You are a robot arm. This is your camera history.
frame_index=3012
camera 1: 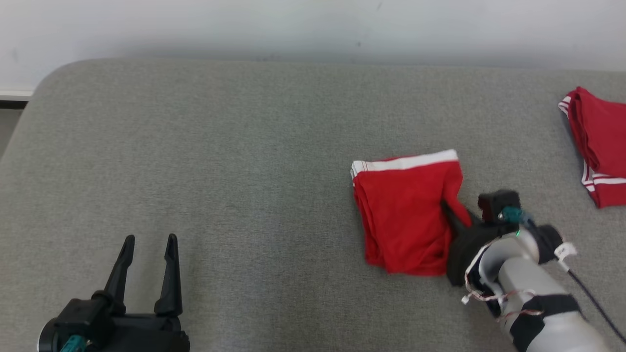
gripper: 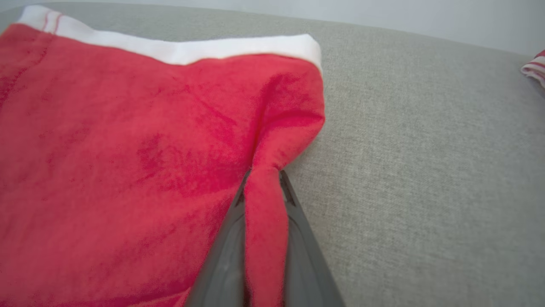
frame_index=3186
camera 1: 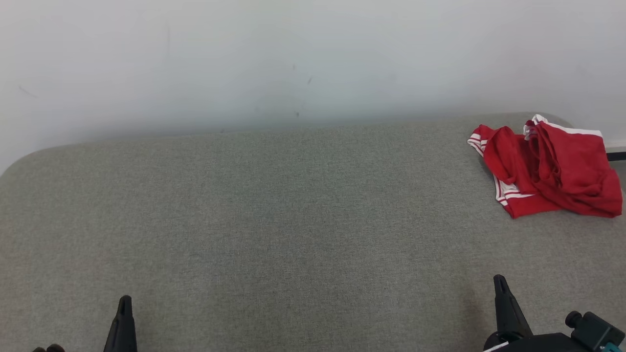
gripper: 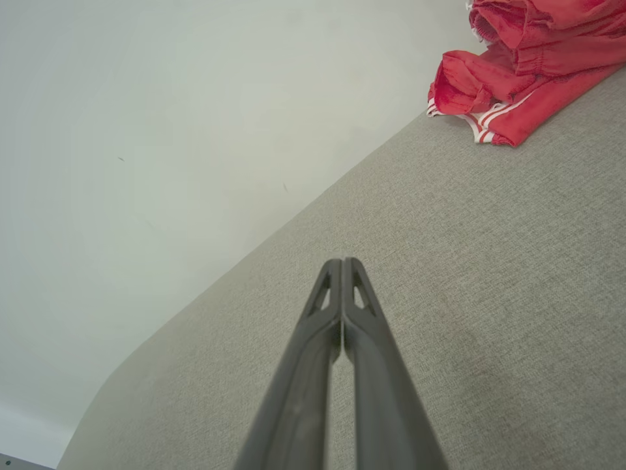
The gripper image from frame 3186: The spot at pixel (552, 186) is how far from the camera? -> roughly 7.4 inches
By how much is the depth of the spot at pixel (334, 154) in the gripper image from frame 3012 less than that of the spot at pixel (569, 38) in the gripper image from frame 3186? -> 3.2 inches
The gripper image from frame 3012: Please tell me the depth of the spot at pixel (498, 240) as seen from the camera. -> roughly 3.9 inches
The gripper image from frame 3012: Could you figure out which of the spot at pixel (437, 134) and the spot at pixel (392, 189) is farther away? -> the spot at pixel (437, 134)
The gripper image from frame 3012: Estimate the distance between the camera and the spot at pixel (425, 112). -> roughly 5.7 inches
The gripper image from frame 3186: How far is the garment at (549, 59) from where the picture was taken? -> roughly 8.7 inches
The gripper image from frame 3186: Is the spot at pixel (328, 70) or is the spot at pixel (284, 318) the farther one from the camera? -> the spot at pixel (328, 70)
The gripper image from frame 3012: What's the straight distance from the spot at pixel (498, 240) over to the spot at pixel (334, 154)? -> roughly 3.7 inches
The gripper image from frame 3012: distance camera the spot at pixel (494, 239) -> roughly 3.9 inches
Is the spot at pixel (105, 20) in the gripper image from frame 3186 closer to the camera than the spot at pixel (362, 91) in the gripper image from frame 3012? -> no
